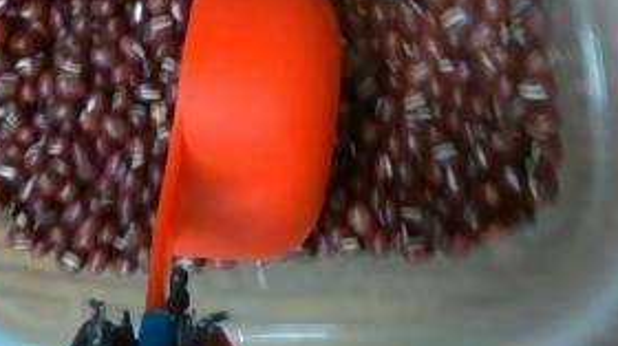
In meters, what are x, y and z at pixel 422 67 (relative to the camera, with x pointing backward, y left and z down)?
(-0.167, -0.025, -0.024)

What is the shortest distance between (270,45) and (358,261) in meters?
0.091

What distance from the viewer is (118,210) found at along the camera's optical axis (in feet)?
0.575

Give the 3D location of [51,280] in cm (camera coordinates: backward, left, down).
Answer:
(-23.3, 8.6, 3.7)

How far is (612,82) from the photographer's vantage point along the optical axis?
186 millimetres

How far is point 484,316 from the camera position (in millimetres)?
204

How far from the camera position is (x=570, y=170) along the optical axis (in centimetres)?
19.2

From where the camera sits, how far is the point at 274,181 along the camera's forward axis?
13.7cm

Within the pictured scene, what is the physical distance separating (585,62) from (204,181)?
0.344 ft

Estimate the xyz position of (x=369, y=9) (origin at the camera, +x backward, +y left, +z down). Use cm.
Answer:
(-16.6, -1.3, -3.7)

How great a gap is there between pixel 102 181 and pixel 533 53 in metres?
0.102

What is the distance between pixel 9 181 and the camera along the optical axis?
0.583 ft

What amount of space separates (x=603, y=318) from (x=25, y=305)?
0.568 feet

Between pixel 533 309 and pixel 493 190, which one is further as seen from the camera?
pixel 533 309

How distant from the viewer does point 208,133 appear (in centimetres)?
13.2

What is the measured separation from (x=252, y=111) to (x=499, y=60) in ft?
0.188

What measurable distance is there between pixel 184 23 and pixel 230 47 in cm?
3.6

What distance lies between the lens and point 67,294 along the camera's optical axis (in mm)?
233

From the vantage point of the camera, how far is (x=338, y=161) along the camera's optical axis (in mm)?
178
